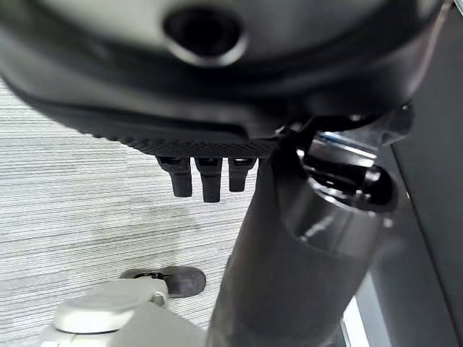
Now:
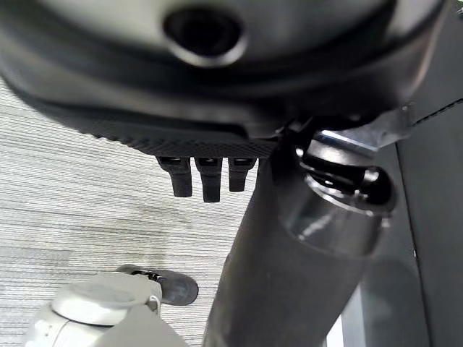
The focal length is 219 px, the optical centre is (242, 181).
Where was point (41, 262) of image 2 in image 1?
[42, 288]
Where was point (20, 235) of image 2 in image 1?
[13, 266]
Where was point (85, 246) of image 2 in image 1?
[81, 261]
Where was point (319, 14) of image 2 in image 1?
on the gripper
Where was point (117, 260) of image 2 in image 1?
[117, 268]
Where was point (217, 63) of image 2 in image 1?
on the gripper
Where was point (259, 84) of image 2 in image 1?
on the gripper
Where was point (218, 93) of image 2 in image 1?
on the gripper
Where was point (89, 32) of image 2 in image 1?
on the gripper
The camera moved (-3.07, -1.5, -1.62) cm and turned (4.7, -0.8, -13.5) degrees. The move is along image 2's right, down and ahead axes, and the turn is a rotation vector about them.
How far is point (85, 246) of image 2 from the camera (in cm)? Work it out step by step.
Same point in image 1: (81, 261)
Lens distortion: small
With the camera's turn undone = (81, 261) rotated by (-4.7, 0.8, 13.5) degrees = (65, 240)
Disparity in x = 65 − 85 = -20 px
Pixels from centre = 65 − 242 = -177 px
Depth = (focal length × move right − pixels from centre × move ahead) / disparity = (219 × (-3.07) − (-177) × (-1.62)) / (-20) = (-672.33 − 286.74) / (-20) = -959.07 / (-20) = 48.0 cm
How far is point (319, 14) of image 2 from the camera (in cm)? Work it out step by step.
Same point in image 1: it moves with the camera, so can't triangulate
Depth ≈ 4.0 cm
